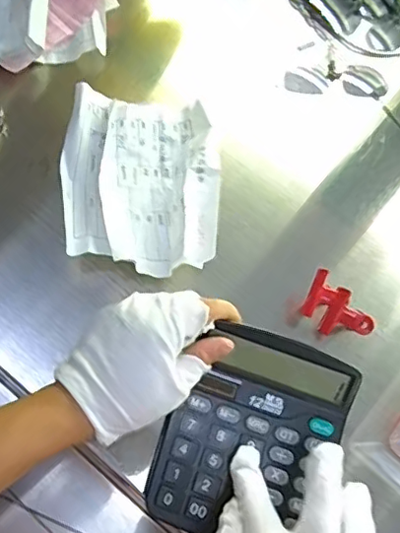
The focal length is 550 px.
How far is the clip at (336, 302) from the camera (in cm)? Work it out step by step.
Opposite edges: (314, 276), (372, 332)
Physical span ≈ 6.2 cm
Apparent span = √((372 - 314)² + (332 - 276)²) = 81 px
Distance from the camera = focal length × physical span / apparent span = 550 × 6.2 / 81 = 42.1 cm
